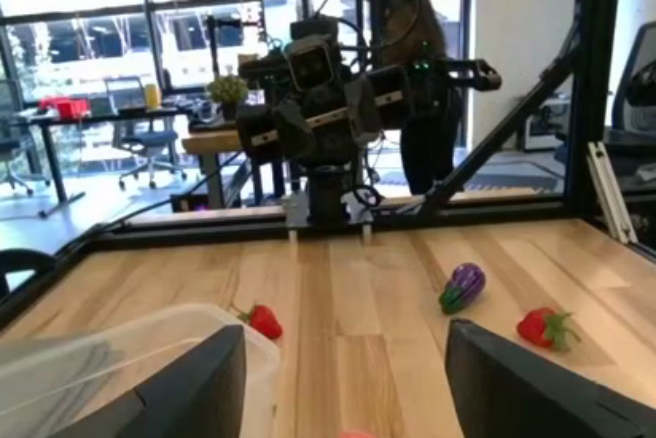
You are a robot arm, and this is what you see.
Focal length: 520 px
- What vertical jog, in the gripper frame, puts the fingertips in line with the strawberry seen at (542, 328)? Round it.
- down by 6 in
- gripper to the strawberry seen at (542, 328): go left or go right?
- right
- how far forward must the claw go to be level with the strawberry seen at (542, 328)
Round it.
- 11 in
